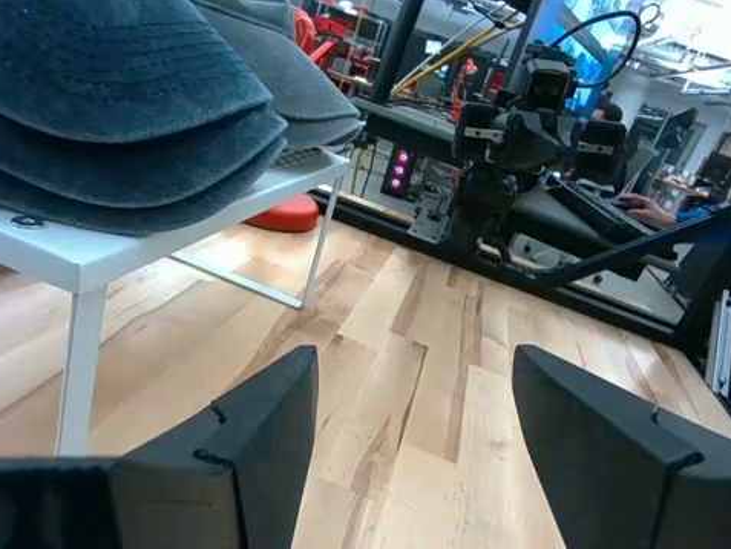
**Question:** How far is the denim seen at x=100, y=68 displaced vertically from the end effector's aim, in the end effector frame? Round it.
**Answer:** 7 cm up

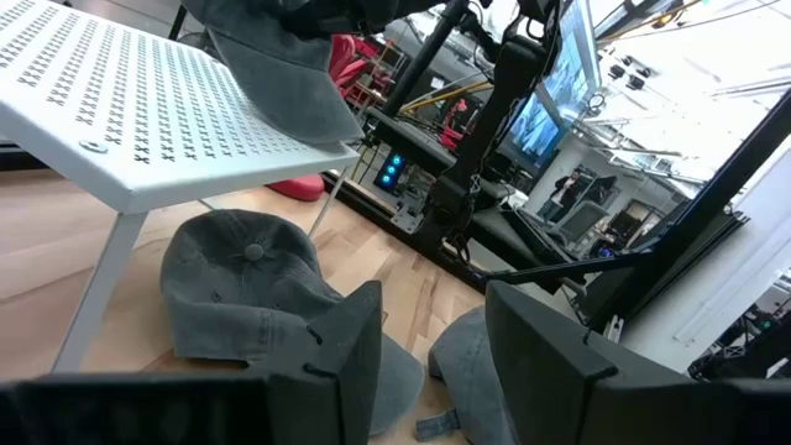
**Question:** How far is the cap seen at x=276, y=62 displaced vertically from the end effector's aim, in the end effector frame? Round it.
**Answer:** 7 cm up

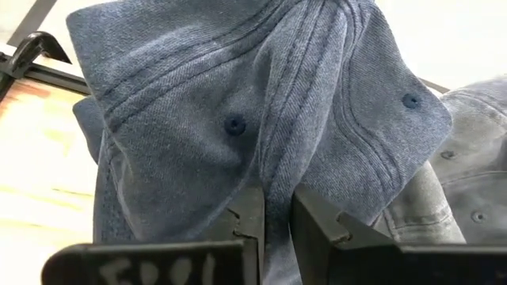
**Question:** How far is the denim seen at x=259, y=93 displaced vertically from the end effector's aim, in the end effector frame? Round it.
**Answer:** 4 cm up

